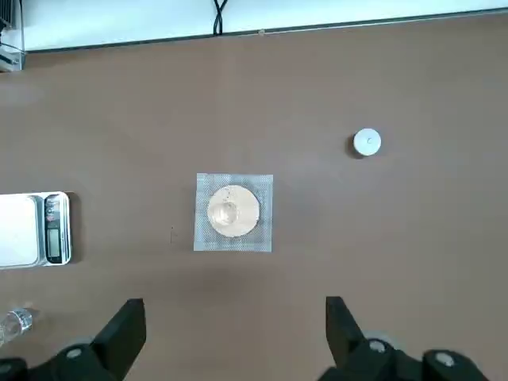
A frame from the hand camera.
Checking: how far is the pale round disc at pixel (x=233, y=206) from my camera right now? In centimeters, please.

49.2

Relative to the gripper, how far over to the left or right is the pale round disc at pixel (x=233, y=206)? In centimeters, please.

2.7 to the left

